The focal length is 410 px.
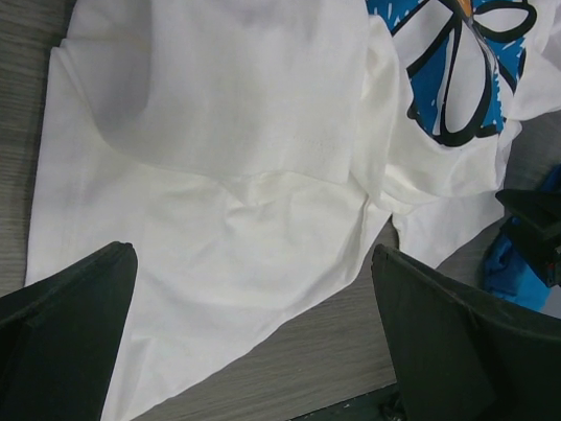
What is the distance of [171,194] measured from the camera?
23.4 centimetres

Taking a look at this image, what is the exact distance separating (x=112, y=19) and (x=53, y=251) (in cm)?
11.6

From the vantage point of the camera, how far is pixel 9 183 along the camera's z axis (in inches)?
7.15

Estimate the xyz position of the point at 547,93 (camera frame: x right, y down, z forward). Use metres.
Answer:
(0.233, -0.102, 0.362)

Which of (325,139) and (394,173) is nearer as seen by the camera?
(325,139)

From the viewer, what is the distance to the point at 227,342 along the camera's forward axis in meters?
0.303

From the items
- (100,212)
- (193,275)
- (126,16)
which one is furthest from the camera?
(193,275)

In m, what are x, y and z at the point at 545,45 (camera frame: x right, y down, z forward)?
(0.232, -0.144, 0.362)

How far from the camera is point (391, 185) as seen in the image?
0.312m

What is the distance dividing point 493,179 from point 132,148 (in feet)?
0.776

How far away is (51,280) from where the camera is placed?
0.326 ft

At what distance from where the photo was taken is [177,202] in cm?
23.7

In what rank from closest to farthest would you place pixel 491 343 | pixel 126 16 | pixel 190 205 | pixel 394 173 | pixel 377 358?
pixel 491 343, pixel 126 16, pixel 190 205, pixel 394 173, pixel 377 358

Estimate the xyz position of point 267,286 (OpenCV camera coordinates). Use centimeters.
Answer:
(-1.0, 5.7, 30.9)

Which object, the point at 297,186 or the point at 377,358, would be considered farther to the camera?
the point at 377,358

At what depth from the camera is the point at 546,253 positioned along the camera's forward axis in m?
0.467

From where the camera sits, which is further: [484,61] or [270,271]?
[270,271]

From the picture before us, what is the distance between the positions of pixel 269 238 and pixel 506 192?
32.1cm

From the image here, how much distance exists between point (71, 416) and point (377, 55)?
198 millimetres

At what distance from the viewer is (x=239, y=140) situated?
0.626 feet

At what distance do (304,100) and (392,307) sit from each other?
0.109m

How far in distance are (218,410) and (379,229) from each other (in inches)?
7.99

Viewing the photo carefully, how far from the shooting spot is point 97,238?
21.6 cm
